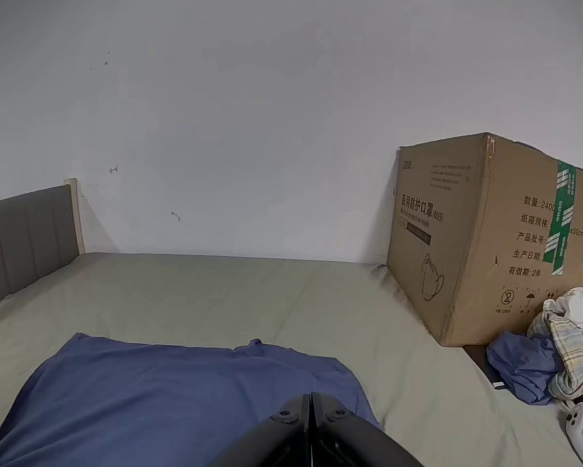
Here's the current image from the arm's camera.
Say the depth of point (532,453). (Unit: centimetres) approx. 22.7 cm
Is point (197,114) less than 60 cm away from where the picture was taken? no
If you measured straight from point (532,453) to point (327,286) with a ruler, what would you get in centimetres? approx. 73.3 cm
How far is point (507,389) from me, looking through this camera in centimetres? approx. 38.3 cm
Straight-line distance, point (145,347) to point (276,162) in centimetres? approx. 81.6 cm
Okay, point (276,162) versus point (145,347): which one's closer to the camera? point (145,347)
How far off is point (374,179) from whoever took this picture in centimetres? approx. 108.6 cm
